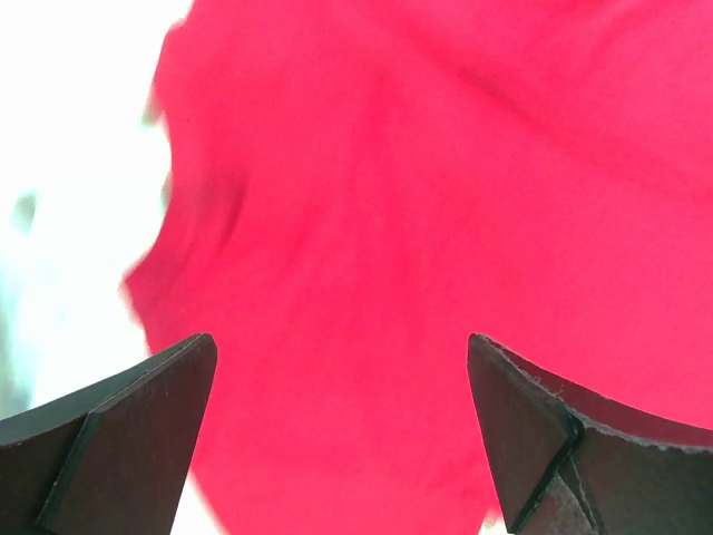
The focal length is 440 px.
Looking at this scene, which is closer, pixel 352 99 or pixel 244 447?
pixel 352 99

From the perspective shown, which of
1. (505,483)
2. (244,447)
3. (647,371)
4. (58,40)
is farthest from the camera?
(647,371)

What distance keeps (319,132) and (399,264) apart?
94 mm

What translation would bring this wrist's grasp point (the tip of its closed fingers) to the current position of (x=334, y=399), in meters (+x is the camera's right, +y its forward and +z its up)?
(-0.011, 0.143, -0.062)

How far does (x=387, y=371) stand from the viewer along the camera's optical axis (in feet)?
0.960

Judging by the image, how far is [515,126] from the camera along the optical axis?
0.885 feet

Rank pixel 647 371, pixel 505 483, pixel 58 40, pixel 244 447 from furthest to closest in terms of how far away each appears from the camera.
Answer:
pixel 647 371 > pixel 244 447 > pixel 58 40 > pixel 505 483

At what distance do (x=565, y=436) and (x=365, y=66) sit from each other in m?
0.229

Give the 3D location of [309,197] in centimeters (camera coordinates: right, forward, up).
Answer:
(-3.3, 26.2, 4.4)

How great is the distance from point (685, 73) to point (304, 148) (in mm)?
250

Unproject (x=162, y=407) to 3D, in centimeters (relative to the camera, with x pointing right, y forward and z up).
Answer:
(-5.0, 10.8, -3.4)

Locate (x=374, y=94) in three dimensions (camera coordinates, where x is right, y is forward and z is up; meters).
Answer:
(0.006, 0.253, 0.103)

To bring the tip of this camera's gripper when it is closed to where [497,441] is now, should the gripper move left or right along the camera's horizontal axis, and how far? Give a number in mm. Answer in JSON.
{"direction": "right", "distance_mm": 45}

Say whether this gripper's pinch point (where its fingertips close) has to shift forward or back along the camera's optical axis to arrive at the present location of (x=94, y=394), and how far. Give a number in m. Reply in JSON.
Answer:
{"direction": "back", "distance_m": 0.056}

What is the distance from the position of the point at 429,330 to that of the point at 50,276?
233 millimetres

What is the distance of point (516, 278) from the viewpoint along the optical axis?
0.292 metres

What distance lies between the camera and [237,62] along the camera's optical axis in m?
0.240

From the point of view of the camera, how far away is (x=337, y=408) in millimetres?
293

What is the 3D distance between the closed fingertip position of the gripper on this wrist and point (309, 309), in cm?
13.0

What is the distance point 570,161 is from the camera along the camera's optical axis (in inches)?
11.00

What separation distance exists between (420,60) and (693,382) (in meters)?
0.315

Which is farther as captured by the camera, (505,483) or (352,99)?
(352,99)

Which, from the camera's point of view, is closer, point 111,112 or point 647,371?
point 111,112

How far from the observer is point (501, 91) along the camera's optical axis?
10.33 inches

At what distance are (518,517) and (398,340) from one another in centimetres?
18.7

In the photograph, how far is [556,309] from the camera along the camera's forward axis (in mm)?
302

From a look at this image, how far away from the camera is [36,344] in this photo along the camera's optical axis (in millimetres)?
257
